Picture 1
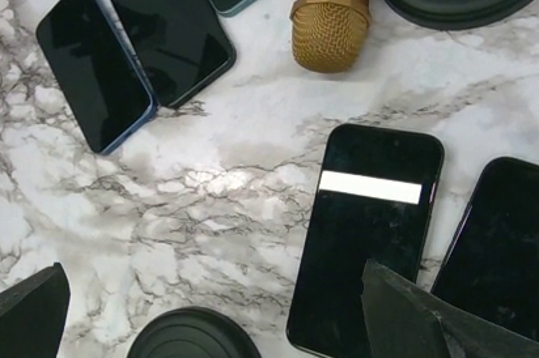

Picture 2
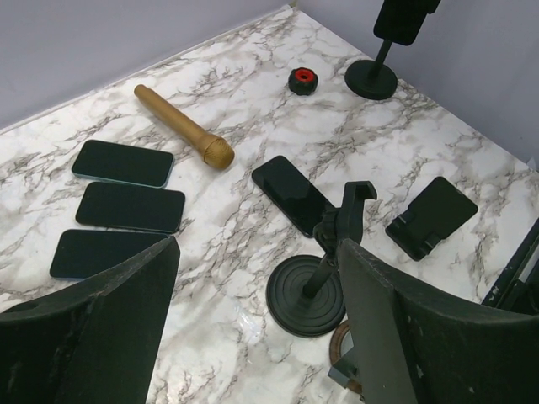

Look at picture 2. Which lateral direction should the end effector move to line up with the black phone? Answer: Left.
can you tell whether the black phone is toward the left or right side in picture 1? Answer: Right.
